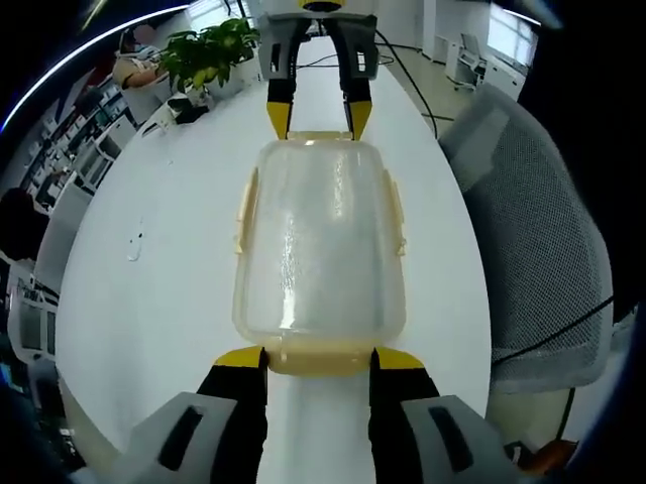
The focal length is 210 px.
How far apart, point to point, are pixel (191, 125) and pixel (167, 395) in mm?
Approx. 695 mm
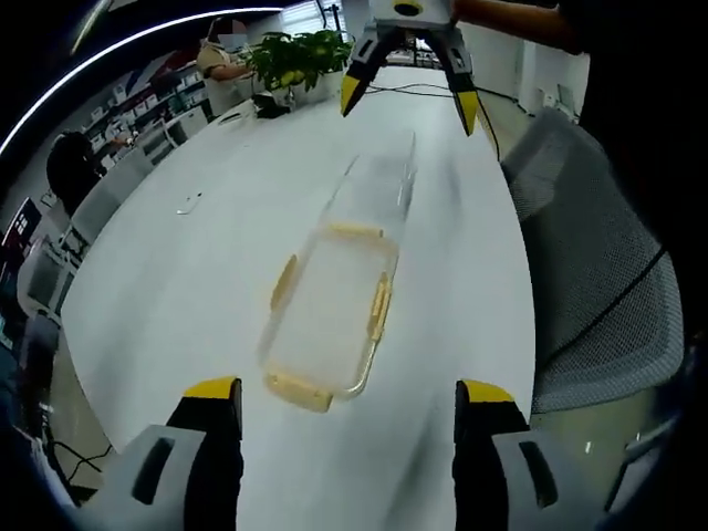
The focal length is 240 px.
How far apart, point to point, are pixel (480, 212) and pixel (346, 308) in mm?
Approx. 229 mm
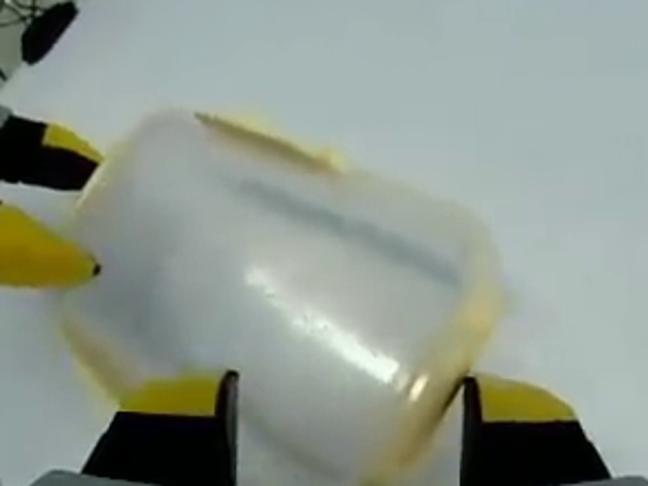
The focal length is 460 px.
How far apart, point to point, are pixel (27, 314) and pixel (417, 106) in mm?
Approx. 302 mm
